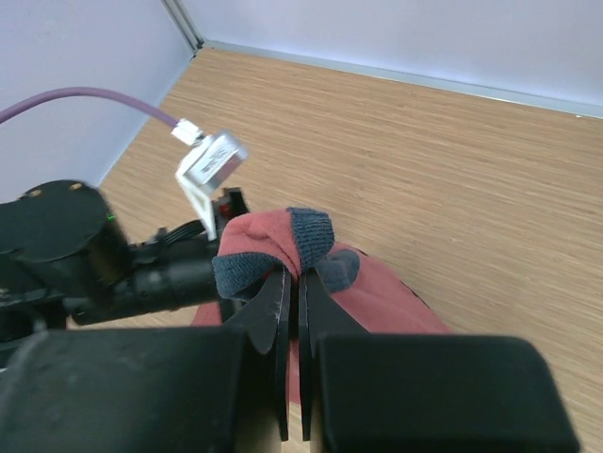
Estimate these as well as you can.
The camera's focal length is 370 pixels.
the point at (242, 52) vs the point at (411, 207) nearer camera = point at (411, 207)
line length the point at (75, 35) to the point at (545, 39) (millimetres) = 787
closer: the point at (545, 39) or the point at (75, 35) = point at (545, 39)
closer to viewer the point at (486, 72) vs the point at (335, 76) = point at (486, 72)
